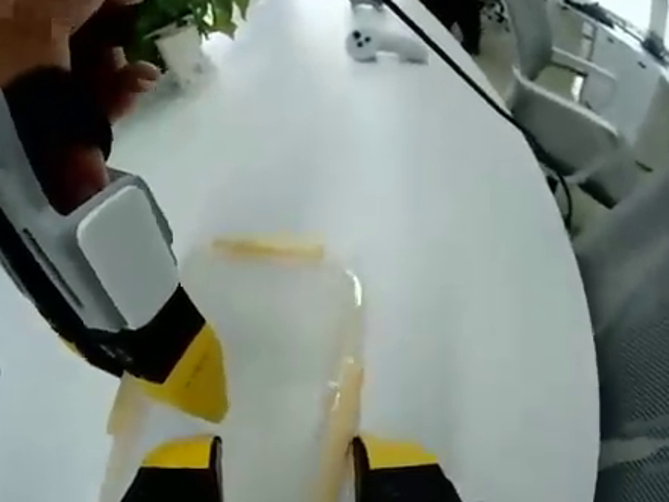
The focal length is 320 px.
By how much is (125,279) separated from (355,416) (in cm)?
16.7

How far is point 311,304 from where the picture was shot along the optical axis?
0.23m

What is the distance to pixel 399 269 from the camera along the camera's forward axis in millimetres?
239

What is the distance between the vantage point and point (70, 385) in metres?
0.19

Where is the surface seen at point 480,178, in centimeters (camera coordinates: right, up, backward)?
(14.5, 7.4, -29.1)

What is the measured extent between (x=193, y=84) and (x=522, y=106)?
0.75m

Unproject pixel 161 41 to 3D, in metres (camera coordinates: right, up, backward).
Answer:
(-0.261, 0.357, -0.392)

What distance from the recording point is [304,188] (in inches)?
11.63

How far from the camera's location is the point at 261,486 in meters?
0.15

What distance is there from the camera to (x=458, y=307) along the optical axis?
21.8cm

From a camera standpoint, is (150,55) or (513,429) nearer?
(513,429)

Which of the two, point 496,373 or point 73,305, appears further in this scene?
point 496,373

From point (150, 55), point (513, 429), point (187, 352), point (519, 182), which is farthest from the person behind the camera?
point (150, 55)

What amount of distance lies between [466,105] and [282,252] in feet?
1.04

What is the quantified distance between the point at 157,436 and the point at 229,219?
7.66 inches

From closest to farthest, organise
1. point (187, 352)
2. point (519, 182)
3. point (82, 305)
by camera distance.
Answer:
point (82, 305) < point (187, 352) < point (519, 182)

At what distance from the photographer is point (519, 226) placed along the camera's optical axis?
25.6cm

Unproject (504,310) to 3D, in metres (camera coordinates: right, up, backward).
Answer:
(0.128, -0.039, -0.213)

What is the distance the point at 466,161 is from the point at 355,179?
0.12 m

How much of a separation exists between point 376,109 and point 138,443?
416 mm

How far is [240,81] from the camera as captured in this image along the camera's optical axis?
464mm

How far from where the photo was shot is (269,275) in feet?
0.80
